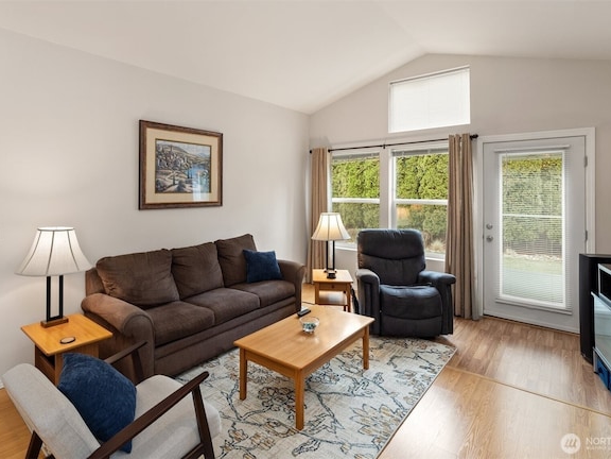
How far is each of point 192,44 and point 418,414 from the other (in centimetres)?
358

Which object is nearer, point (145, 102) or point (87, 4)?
point (87, 4)

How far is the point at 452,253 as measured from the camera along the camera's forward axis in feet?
13.4

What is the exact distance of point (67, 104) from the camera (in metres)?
2.93

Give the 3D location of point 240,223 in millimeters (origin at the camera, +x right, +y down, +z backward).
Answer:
(-839, -75, -4488)

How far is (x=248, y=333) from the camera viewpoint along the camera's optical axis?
10.8ft

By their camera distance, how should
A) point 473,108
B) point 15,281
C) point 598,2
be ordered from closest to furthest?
point 598,2, point 15,281, point 473,108

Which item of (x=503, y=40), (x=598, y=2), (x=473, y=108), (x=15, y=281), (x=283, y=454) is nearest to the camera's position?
(x=283, y=454)

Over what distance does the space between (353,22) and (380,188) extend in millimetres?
2132

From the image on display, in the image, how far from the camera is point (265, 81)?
4.18 m

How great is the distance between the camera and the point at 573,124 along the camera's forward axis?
339 centimetres

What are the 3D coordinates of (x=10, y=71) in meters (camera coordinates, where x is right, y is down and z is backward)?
(-2.19, -1.17, -2.64)

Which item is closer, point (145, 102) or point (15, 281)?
point (15, 281)

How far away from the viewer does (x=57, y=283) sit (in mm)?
2925

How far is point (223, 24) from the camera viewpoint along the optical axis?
121 inches

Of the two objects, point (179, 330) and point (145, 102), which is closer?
point (179, 330)

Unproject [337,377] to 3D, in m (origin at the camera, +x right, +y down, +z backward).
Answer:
(0.26, 1.15, -2.67)

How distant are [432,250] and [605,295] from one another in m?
2.10

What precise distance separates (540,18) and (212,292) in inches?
147

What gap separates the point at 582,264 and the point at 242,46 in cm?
372

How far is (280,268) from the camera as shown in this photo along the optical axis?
13.0 feet

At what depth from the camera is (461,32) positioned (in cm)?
340

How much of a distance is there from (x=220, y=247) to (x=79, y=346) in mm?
1766
